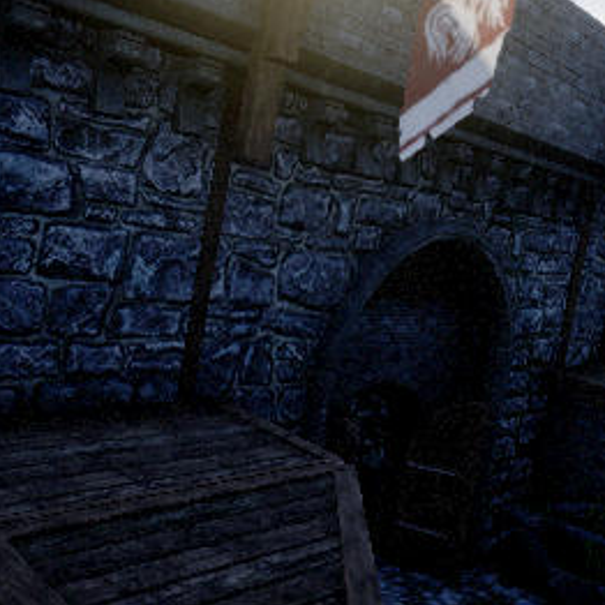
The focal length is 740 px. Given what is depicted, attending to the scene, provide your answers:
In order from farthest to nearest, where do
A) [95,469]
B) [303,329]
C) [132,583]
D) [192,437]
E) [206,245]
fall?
[303,329], [206,245], [192,437], [95,469], [132,583]

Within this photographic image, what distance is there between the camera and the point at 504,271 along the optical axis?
45.3 ft

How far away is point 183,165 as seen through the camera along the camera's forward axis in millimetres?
8478

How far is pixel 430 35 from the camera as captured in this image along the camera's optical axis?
7055 mm

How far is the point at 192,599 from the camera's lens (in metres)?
4.97

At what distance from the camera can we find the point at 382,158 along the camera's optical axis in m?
10.8

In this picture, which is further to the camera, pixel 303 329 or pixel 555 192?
pixel 555 192

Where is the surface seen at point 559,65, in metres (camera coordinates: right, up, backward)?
(4.64, 4.29, -12.75)

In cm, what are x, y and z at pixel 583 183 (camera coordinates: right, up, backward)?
(571, 246, -1453)

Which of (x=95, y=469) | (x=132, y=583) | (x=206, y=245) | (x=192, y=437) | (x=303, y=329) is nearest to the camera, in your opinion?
(x=132, y=583)

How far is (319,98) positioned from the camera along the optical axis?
9316 millimetres

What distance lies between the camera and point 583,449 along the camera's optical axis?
15.6 m

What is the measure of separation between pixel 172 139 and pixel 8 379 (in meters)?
3.06

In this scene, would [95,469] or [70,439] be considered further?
[70,439]

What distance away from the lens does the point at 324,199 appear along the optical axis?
10.2 metres

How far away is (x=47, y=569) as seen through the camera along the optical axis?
5.07 m

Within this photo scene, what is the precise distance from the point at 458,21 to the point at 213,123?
3156 mm

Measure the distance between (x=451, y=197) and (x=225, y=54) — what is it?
5.43 metres

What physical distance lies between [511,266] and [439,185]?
10.3 ft

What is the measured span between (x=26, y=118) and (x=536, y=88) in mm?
8720

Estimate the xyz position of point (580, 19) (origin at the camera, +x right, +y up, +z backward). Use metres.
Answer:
(5.11, 5.21, -12.92)

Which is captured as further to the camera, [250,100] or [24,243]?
[250,100]

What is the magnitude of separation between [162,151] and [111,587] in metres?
4.84
